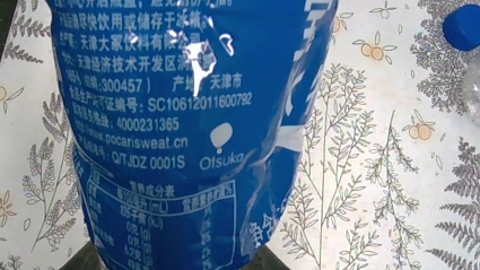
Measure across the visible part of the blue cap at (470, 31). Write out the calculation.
True size ≈ 2.9 cm
Edges: (456, 9), (479, 44)
Size in pixels = √((479 - 456)² + (44 - 9)²) = 42 px
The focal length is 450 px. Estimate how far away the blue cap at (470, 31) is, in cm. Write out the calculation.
Distance = focal length × true size / size in pixels = 450 × 2.9 / 42 = 31.1 cm
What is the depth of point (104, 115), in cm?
7.0
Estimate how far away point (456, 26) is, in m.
0.301
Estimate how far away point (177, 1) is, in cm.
6.2
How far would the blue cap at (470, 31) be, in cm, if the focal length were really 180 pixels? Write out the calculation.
Distance = focal length × true size / size in pixels = 180 × 2.9 / 42 = 12.4 cm
